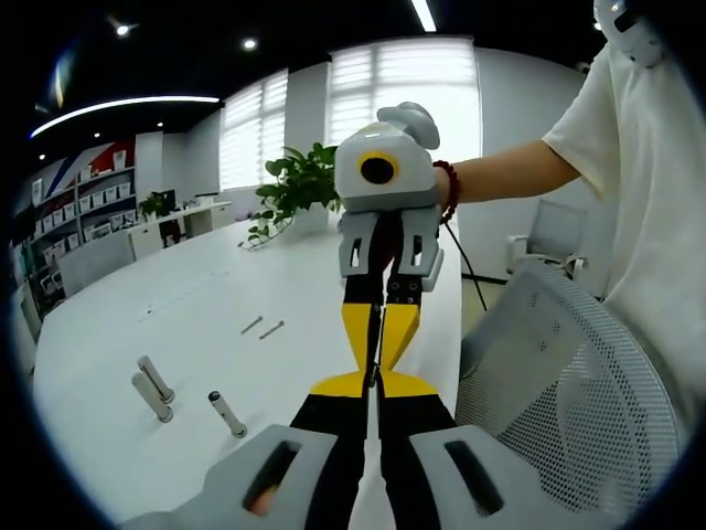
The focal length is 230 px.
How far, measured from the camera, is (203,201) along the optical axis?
9.302ft

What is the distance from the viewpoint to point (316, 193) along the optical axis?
78.9 centimetres

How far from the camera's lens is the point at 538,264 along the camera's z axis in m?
0.233

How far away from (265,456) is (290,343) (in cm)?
29.3

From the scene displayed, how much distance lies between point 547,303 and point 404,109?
0.239 metres

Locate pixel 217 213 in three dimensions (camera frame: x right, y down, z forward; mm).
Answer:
(-2052, -760, 2646)

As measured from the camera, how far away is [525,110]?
1465 mm

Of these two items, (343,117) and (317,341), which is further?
(343,117)

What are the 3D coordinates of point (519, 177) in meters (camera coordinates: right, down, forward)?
(0.194, -0.119, 0.239)

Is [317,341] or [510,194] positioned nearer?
[510,194]

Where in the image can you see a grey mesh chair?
(574, 374)

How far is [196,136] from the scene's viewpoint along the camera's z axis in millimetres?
3280

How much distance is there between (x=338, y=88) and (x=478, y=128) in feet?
5.384

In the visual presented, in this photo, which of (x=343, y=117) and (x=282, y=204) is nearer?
(x=282, y=204)

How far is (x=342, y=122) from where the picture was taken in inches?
89.39

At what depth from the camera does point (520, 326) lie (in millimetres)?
235

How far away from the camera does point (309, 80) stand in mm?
2147

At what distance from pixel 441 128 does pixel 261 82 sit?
2847 mm
